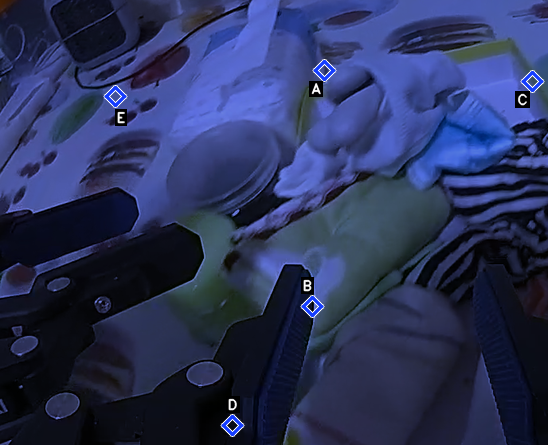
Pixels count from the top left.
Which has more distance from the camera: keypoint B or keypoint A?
keypoint A
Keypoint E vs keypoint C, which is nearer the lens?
keypoint C
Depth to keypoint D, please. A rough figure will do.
8 cm
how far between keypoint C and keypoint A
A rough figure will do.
19 cm
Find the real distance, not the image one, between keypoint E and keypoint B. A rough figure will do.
51 cm
